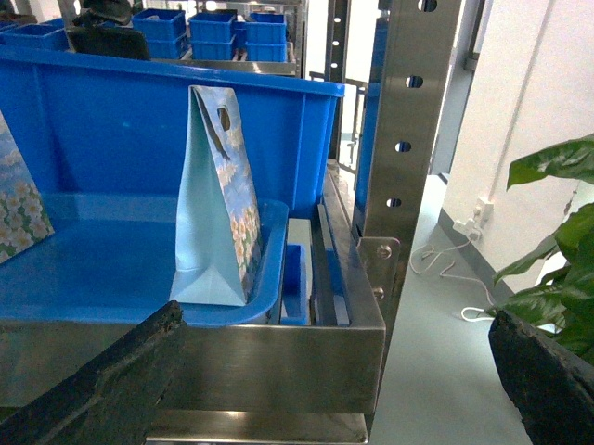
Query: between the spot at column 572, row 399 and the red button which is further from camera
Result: red button not visible
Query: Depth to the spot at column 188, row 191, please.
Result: 0.254 metres
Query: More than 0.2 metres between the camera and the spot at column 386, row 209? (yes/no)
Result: yes
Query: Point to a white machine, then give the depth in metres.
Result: no white machine in view
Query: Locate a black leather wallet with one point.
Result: black leather wallet not found
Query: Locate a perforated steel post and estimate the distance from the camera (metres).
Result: column 408, row 130, 0.292 metres
